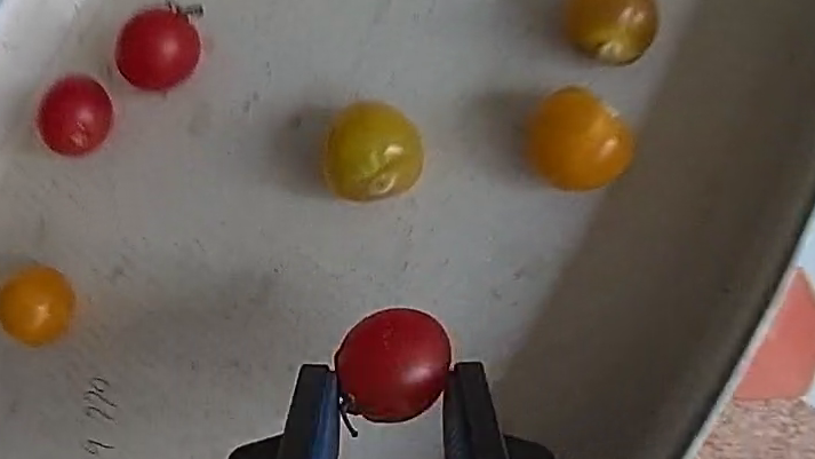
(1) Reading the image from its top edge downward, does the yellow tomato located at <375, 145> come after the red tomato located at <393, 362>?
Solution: No
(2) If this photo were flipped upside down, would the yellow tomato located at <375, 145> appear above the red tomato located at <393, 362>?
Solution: No
